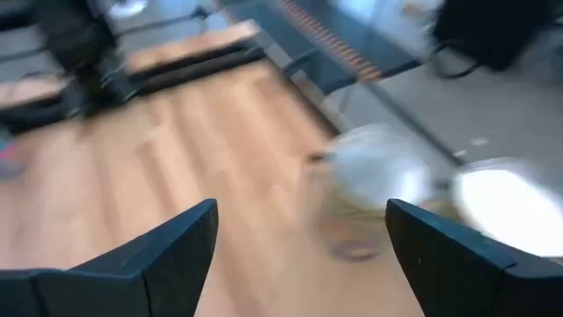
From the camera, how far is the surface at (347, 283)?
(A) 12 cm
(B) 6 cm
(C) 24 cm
C
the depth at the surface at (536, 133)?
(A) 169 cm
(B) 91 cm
A
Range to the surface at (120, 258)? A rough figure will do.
6 cm
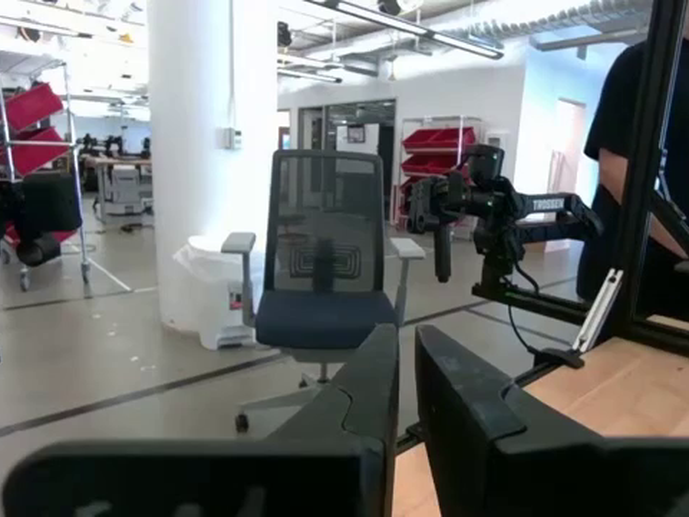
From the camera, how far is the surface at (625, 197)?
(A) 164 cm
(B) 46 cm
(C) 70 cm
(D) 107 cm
C
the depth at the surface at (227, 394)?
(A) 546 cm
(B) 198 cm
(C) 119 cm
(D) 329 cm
B
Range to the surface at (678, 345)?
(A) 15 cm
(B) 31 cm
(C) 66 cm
C
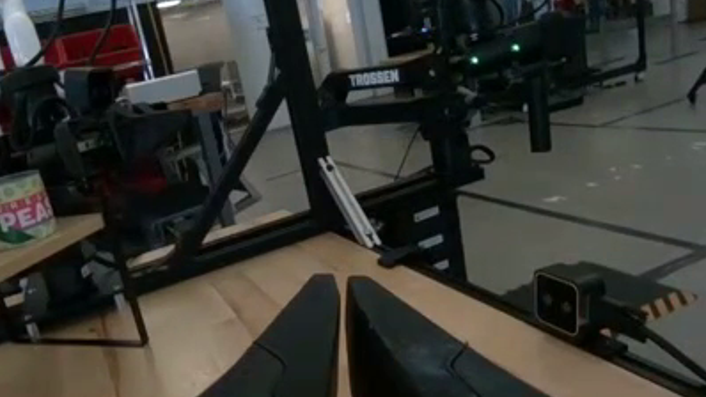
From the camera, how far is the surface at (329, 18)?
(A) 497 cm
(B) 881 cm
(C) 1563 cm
A
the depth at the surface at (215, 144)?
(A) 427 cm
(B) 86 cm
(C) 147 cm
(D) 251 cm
D
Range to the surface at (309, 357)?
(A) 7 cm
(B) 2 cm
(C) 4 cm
A
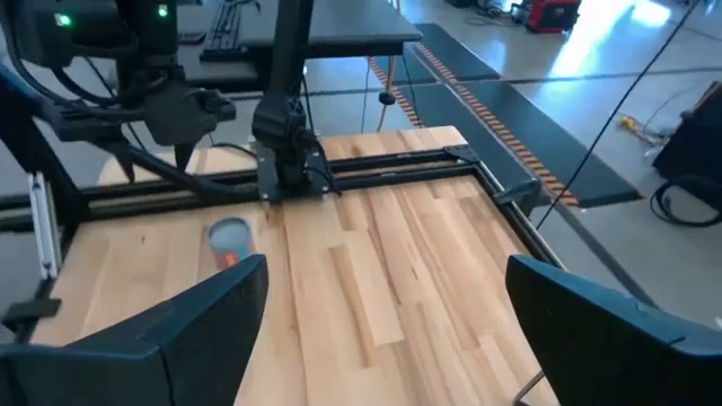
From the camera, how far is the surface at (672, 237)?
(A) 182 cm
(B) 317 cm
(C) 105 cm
A
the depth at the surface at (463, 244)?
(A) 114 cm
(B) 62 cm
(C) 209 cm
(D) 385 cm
B
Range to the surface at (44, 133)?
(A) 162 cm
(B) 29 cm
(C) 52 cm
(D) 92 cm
C
